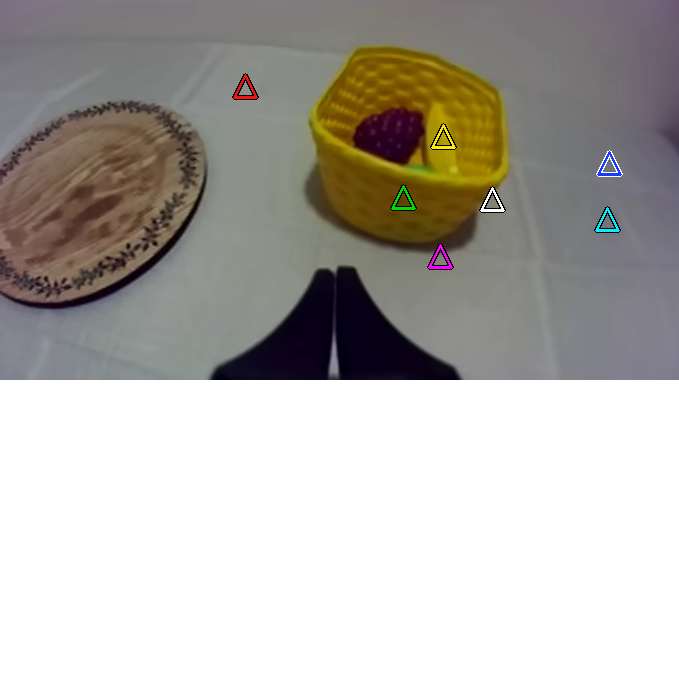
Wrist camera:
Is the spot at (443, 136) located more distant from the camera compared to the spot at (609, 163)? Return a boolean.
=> false
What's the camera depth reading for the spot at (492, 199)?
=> Its depth is about 42.7 centimeters.
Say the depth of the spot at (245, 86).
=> 52.7 centimeters from the camera.
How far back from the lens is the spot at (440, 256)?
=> Around 36.3 centimeters.
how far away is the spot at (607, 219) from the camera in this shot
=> Roughly 43.1 centimeters.
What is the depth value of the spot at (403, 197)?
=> 31.1 centimeters.
